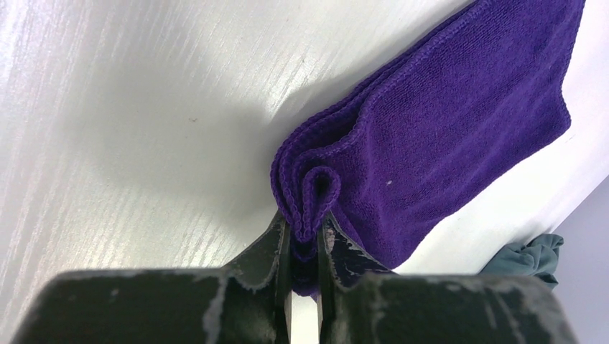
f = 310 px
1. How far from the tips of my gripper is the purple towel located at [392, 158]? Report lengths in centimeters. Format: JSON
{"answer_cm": 5.9}
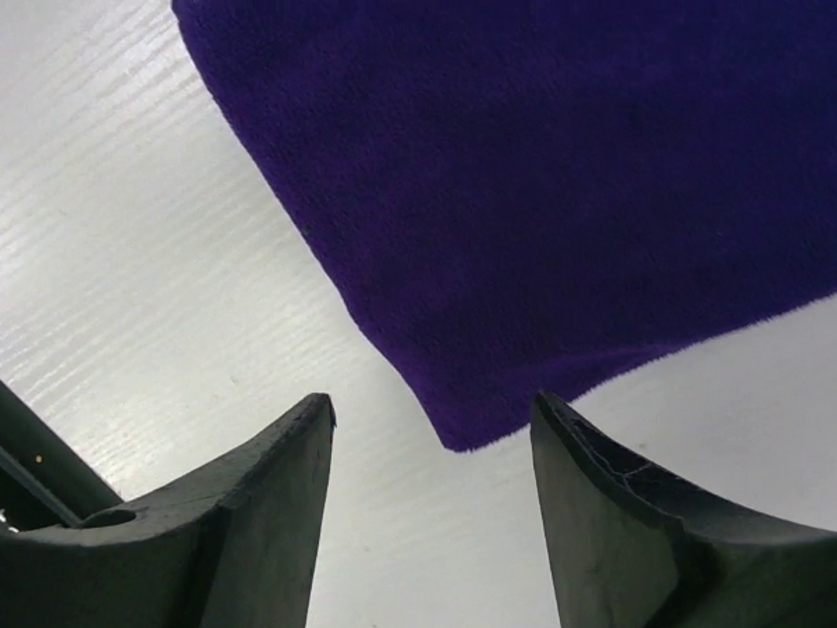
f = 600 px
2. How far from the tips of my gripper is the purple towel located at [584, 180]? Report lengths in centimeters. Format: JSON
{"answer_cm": 7.3}
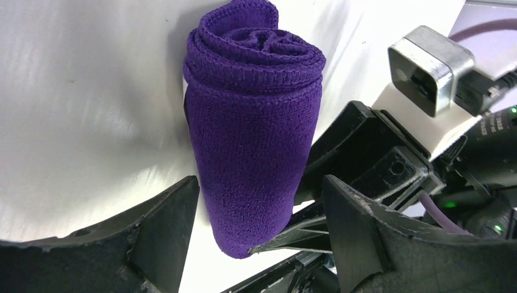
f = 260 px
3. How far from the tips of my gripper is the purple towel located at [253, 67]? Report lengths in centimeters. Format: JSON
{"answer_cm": 6.8}
